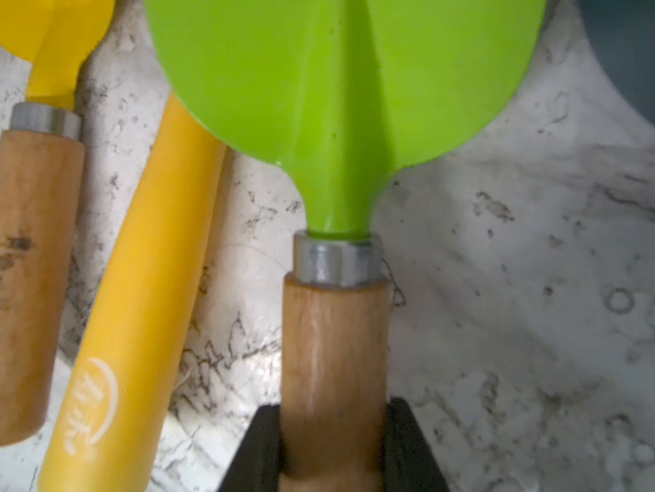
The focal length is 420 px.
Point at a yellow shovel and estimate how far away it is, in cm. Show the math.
Location: (99, 460)
Edges: (96, 298), (187, 327)
Size in pixels = √((187 − 96)² + (327 − 298)²) = 96 px
Actual size ≈ 2.3 cm
Distance = focal length × actual size ÷ size in pixels = 420 × 2.3 ÷ 96 = 10.1 cm
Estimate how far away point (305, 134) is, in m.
0.08
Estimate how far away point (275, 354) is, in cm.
11.7
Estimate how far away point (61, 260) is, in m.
0.12
